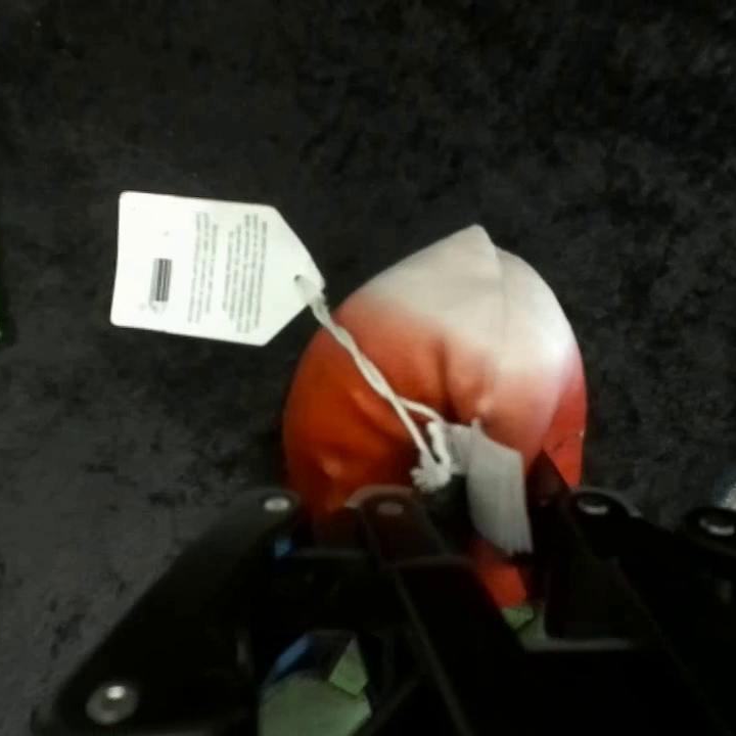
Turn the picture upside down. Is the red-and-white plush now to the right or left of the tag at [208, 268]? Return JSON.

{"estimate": "left"}

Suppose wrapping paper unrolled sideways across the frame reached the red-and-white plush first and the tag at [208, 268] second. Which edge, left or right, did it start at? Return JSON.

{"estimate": "right"}

